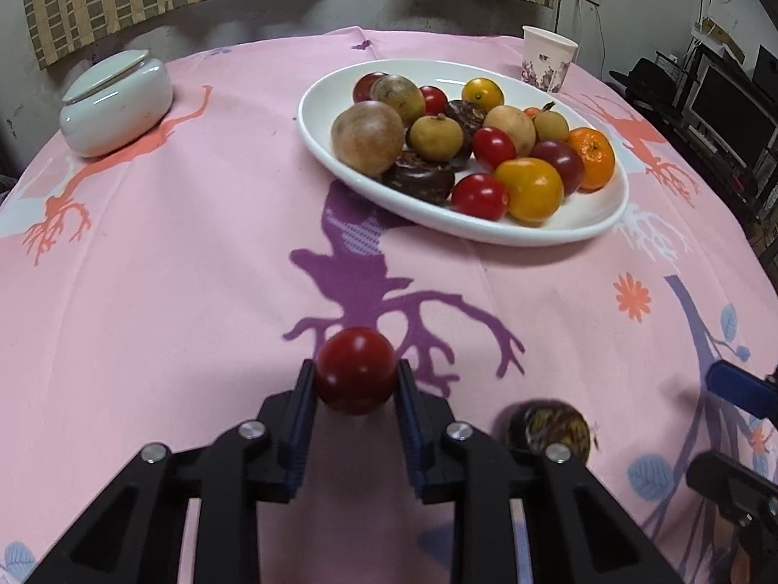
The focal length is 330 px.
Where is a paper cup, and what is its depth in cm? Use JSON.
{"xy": [546, 57], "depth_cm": 26.8}
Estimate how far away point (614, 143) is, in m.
0.25
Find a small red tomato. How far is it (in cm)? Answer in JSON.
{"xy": [355, 369], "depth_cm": 10.4}
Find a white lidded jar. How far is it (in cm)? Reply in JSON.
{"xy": [114, 103], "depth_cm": 21.8}
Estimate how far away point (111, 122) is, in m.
0.23
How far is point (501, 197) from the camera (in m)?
0.16
